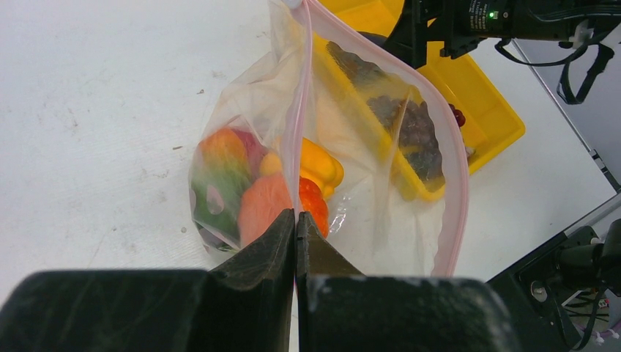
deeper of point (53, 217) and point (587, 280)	point (587, 280)
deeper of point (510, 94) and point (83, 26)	point (510, 94)
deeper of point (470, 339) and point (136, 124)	point (136, 124)
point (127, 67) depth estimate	437 mm
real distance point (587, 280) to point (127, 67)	728 mm
